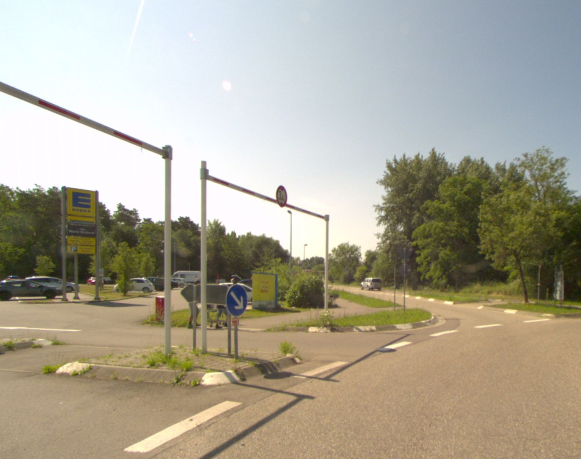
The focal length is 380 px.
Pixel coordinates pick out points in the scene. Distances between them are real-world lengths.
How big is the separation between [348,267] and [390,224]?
22.1 m

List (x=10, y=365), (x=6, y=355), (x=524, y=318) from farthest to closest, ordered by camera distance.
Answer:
(x=524, y=318) > (x=6, y=355) > (x=10, y=365)

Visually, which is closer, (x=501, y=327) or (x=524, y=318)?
(x=501, y=327)

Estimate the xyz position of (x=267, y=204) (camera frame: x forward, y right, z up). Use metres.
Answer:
(10.30, -0.45, 0.59)

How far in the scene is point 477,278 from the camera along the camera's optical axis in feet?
130

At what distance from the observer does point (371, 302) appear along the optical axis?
27.9 metres

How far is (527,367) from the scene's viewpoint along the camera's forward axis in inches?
251

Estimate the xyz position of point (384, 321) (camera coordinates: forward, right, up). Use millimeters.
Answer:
(15290, 4009, -3809)

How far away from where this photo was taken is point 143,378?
6.70m

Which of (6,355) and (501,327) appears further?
(501,327)

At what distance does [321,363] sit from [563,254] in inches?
1047

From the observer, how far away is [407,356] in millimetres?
7941

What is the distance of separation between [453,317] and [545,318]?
159 inches

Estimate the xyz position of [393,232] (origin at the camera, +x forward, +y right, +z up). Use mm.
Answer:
(53151, 14914, -310)

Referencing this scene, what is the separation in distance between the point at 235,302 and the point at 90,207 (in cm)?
2763

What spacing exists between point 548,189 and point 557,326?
22.7 meters

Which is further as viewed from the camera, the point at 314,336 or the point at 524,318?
the point at 524,318

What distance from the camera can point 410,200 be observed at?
187 feet

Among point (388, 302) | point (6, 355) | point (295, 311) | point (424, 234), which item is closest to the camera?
point (6, 355)

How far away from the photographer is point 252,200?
984cm

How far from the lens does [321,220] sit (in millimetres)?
13209

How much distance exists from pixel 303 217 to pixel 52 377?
7.27 m

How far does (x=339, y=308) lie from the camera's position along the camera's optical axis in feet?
82.1
